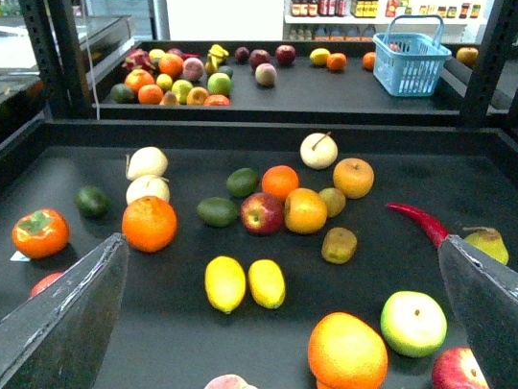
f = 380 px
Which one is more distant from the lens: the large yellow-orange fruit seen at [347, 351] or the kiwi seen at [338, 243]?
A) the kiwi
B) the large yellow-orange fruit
A
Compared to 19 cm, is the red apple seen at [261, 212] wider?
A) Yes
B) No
B
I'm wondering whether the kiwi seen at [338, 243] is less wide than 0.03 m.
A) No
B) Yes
A
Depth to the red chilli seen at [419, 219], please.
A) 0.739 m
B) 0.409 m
A
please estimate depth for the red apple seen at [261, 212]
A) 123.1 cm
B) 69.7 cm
B
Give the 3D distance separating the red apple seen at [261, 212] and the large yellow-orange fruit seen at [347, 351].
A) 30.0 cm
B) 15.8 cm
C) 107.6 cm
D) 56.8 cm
A
